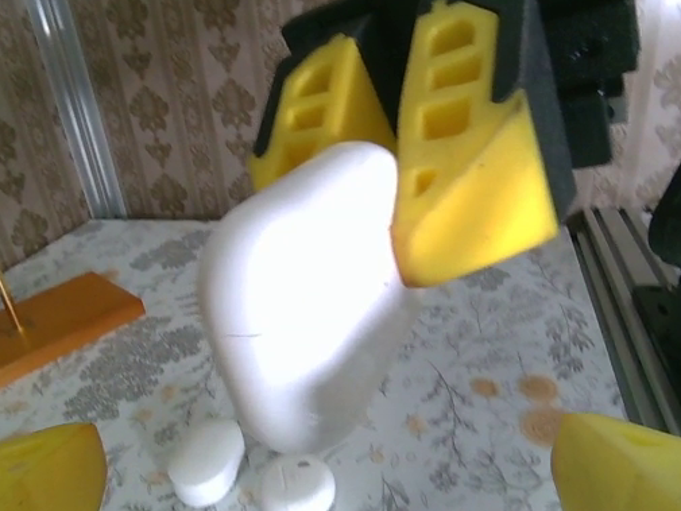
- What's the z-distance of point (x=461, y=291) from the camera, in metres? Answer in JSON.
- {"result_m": 0.535}
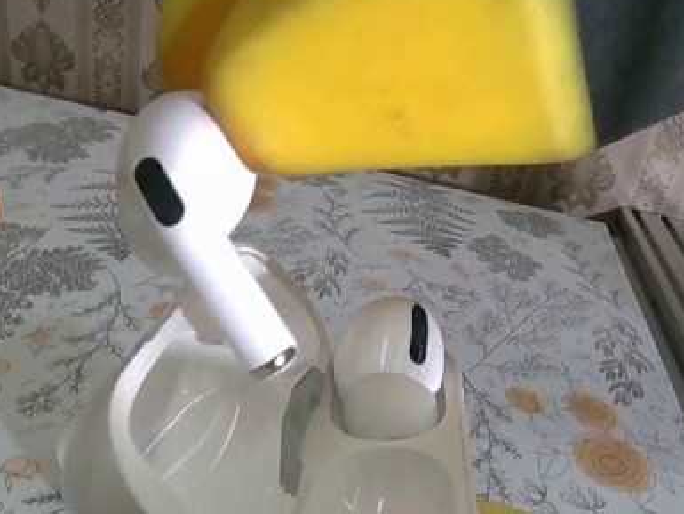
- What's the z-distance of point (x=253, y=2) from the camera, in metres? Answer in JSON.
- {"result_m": 0.069}
